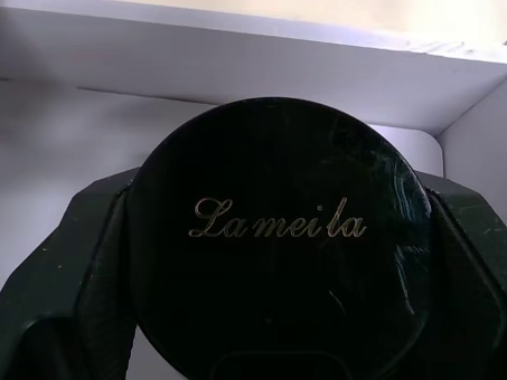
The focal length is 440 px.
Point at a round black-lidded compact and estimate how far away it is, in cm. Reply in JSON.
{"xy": [280, 217], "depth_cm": 7.0}
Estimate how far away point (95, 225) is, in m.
0.069
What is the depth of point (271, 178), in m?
0.072
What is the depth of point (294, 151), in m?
0.073
